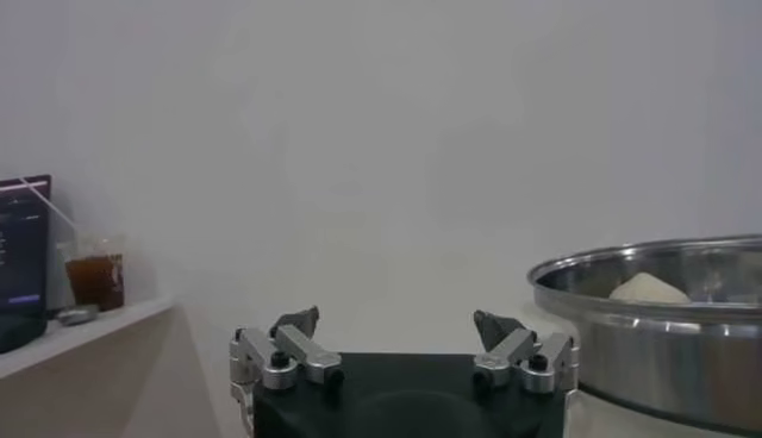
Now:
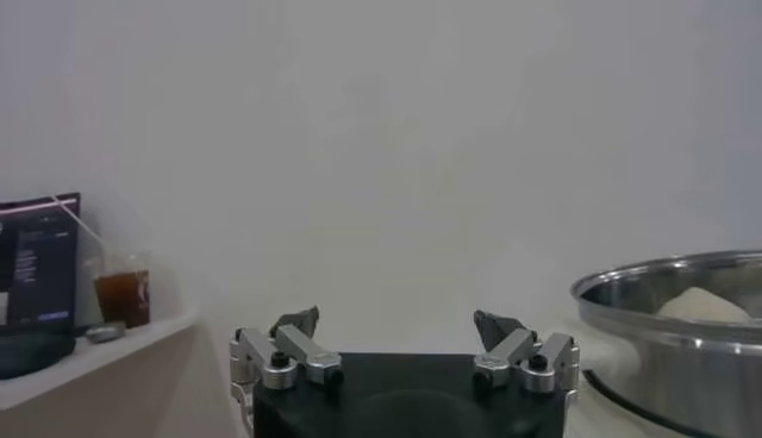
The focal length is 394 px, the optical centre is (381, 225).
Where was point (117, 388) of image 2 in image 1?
[91, 371]
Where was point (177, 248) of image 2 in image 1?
[152, 231]
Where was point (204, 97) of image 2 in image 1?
[178, 79]
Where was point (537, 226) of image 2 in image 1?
[507, 214]
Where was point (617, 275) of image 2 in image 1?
[572, 262]
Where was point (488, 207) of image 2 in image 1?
[460, 195]
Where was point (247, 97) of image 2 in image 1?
[222, 80]
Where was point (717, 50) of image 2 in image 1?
[680, 48]
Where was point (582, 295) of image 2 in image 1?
[538, 281]
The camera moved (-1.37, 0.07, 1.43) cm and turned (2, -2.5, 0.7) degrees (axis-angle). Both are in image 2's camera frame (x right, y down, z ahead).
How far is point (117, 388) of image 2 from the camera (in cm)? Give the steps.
Match in image 1: (91, 371)
Lens distortion: small
Without the rotation = (91, 371) rotated by (-2, 2.5, -0.7) degrees = (115, 386)
Disparity in x = 115 - 117 = -2 px, too small to triangulate
Depth ~ 71.1 cm
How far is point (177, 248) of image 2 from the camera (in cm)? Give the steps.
Match in image 1: (152, 231)
Lens distortion: small
Without the rotation = (152, 231) rotated by (-2, 2.5, -0.7) degrees = (174, 247)
Disparity in x = 174 - 177 = -3 px, too small to triangulate
Depth ~ 69.5 cm
